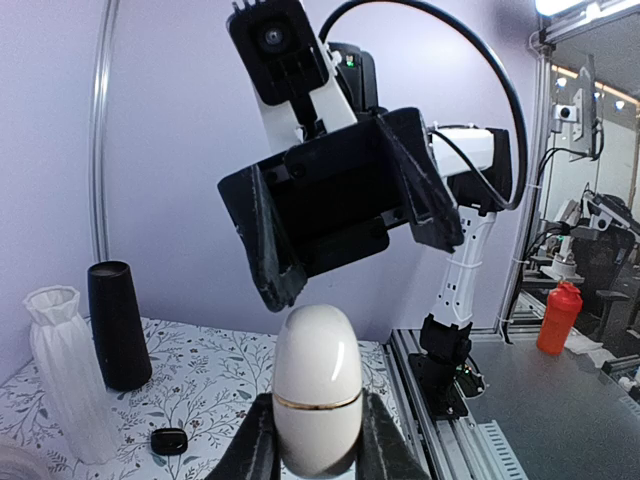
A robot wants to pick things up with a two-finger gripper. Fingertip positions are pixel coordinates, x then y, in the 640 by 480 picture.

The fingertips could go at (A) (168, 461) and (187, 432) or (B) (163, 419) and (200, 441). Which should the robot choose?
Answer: A

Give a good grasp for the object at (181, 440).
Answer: [[147, 443], [193, 442]]

